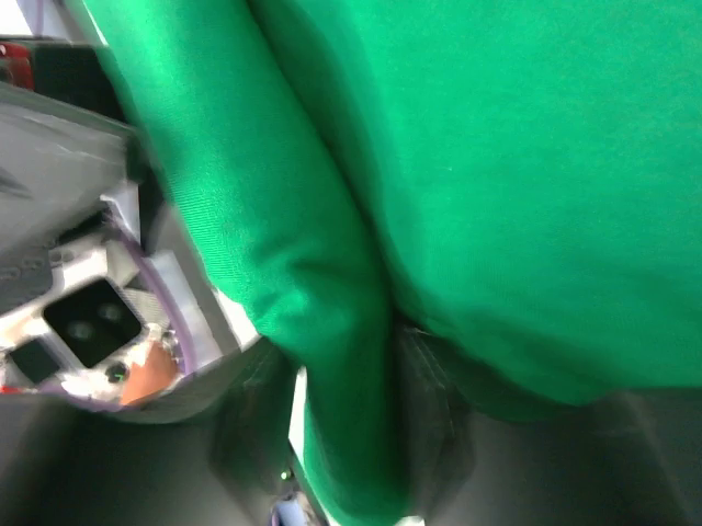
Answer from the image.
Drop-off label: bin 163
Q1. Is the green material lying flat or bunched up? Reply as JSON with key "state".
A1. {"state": "bunched up"}

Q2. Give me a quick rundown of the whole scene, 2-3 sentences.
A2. A large piece of bright green fabric fills most of the view, with the dark gripper fingers along the bottom edge. On the left, out of focus, there's a grey surface and a purple-edged area holding assorted items, including dark, rounded-corner rectangular ones.

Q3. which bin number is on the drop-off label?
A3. Bin 163

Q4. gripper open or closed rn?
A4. Closed on fabric

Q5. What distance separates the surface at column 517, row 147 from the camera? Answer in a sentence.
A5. The surface at column 517, row 147 sits 0.076 metres from the camera.

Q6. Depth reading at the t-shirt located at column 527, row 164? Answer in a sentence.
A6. The distance between the lens and the t-shirt located at column 527, row 164 is 0.076 metres.

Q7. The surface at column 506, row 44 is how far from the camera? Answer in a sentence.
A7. The camera is separated from the surface at column 506, row 44 by 0.071 metres.

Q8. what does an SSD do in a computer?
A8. It stores data on flash memory and keeps it even when the power is off.

